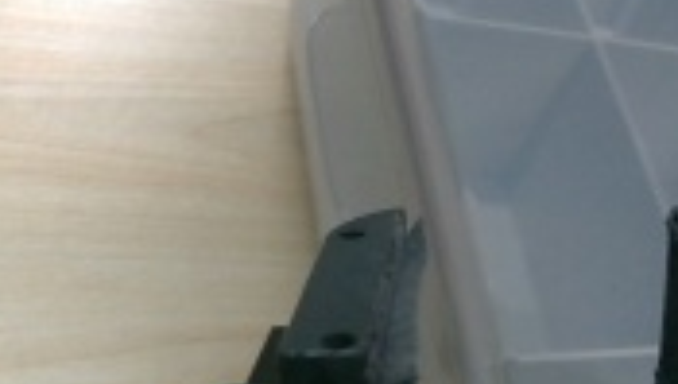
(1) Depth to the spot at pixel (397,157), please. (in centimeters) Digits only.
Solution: 12.1
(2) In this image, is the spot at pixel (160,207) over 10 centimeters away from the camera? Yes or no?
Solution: yes
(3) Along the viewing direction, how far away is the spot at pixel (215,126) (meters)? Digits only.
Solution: 0.224
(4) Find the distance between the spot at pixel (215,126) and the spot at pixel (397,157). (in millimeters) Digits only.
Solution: 111
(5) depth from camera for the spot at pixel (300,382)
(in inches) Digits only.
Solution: 2.9
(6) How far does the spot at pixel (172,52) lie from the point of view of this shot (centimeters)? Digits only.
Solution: 23.4
